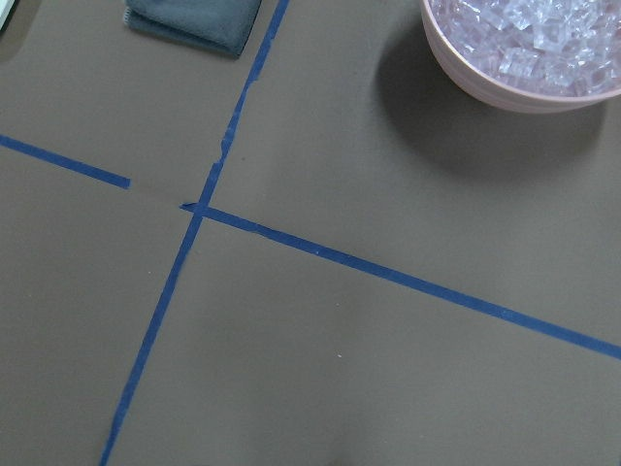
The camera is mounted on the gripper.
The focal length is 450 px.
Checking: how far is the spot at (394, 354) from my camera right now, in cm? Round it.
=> 38
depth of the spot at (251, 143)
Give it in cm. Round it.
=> 41
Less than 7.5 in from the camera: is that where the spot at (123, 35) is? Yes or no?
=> No.
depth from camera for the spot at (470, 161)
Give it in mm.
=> 396
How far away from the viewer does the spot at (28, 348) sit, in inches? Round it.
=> 16
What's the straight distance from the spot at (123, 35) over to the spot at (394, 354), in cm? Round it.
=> 39
